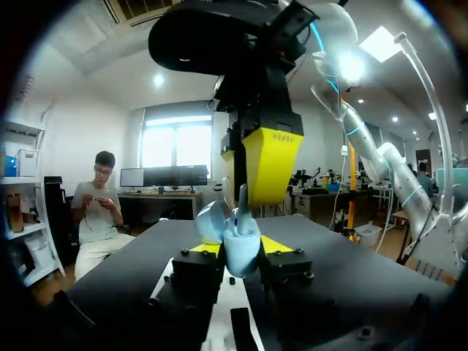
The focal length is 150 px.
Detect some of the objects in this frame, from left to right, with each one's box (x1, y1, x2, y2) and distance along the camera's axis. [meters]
1. office desk: [118, 192, 203, 219], 1.967 m
2. computer monitor: [120, 168, 144, 187], 2.261 m
3. computer monitor: [143, 165, 208, 186], 2.433 m
4. office desk: [291, 189, 373, 227], 1.450 m
5. blue box: [328, 184, 340, 192], 1.669 m

